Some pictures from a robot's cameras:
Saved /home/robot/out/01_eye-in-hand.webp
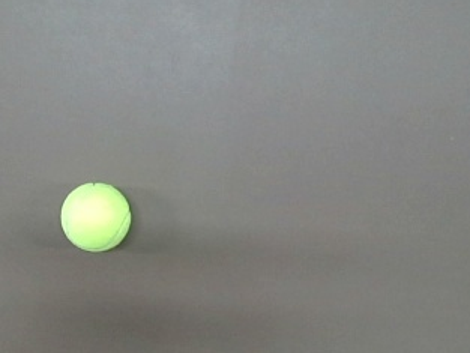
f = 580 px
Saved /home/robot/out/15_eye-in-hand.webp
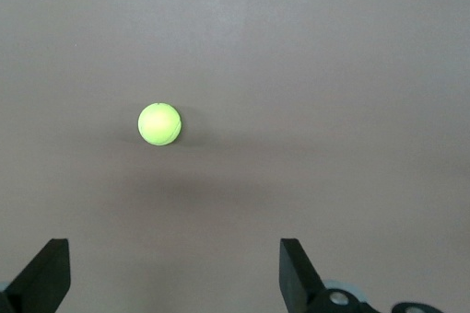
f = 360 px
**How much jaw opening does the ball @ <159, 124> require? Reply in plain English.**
My estimate is 6.7 cm.

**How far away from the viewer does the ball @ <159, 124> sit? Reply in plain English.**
Roughly 53.2 cm from the viewpoint.

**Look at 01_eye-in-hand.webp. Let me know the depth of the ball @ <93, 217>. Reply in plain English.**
Somewhere near 53.3 cm.

